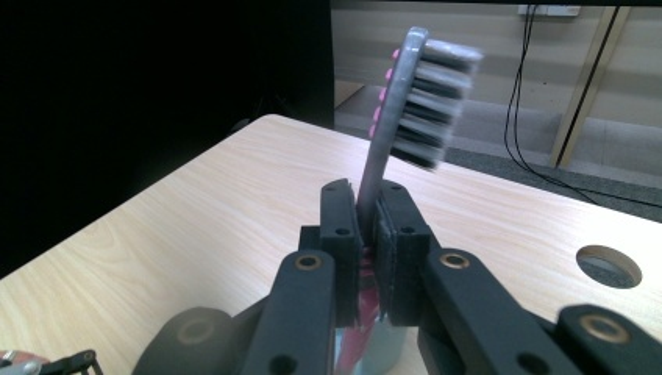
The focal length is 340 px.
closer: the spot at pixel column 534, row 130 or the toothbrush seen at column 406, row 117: the toothbrush seen at column 406, row 117
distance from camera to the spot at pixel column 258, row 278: 0.36 m
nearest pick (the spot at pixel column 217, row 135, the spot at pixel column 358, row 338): the spot at pixel column 358, row 338
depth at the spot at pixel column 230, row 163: 0.54 m
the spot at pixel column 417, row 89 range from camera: 0.09 m
